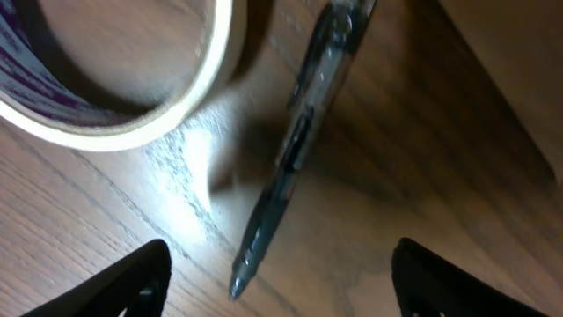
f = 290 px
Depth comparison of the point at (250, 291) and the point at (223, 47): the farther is the point at (250, 291).
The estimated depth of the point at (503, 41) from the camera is 9 cm.
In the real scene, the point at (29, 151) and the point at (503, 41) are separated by 18 cm, point to point.
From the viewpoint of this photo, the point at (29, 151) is 12 cm away.
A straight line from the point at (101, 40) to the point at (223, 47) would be 6 cm long.
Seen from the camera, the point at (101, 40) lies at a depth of 10 cm.
